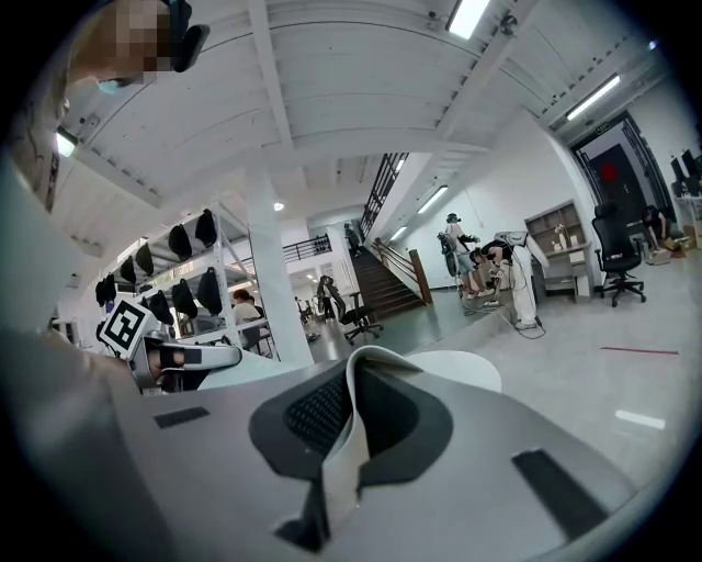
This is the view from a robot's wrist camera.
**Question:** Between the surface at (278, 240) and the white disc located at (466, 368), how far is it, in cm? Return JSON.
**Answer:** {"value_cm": 167.8}

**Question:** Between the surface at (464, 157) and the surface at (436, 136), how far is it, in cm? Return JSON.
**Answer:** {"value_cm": 126.6}

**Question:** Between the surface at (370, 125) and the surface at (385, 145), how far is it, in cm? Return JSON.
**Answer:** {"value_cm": 32.0}

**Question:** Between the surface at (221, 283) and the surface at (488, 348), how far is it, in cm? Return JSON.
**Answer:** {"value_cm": 249.7}

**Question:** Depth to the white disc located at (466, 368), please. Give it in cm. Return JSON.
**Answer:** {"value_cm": 52.8}

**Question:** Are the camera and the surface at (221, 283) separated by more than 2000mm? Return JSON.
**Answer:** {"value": false}

